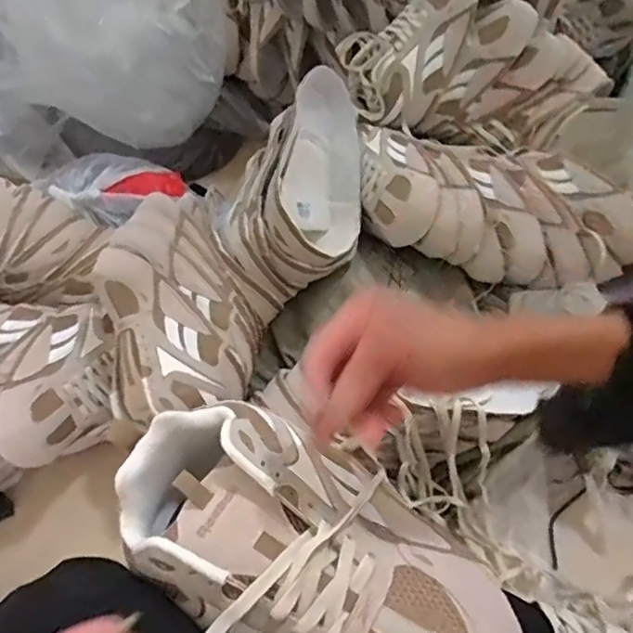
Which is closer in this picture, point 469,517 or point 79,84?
point 469,517

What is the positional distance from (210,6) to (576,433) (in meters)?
0.858

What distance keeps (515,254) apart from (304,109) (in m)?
0.332

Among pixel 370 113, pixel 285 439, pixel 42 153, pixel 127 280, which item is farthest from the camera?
pixel 42 153

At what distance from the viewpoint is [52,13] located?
2.680 ft

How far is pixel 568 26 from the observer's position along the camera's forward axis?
1.028 meters

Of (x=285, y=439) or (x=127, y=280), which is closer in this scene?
(x=285, y=439)

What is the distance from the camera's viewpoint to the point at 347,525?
34.1 centimetres

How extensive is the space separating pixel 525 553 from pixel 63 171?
35.65 inches

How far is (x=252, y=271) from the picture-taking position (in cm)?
72.1

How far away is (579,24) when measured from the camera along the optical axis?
1018mm

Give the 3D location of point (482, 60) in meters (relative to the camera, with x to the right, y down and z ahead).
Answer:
(0.229, -0.353, 0.808)

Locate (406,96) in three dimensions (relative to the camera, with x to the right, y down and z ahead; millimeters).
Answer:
(126, -309, 821)

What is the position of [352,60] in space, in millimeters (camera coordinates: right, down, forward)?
(52, -373, 853)

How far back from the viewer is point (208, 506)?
1.130 ft

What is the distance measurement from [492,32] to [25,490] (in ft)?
2.765

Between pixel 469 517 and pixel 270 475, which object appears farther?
pixel 469 517

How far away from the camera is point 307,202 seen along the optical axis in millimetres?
768

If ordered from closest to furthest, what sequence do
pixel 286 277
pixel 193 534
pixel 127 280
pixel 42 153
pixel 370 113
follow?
1. pixel 193 534
2. pixel 127 280
3. pixel 286 277
4. pixel 370 113
5. pixel 42 153

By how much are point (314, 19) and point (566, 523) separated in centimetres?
78.0

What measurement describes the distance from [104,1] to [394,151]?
467 mm

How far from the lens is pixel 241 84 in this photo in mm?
1043

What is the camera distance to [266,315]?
2.405 ft
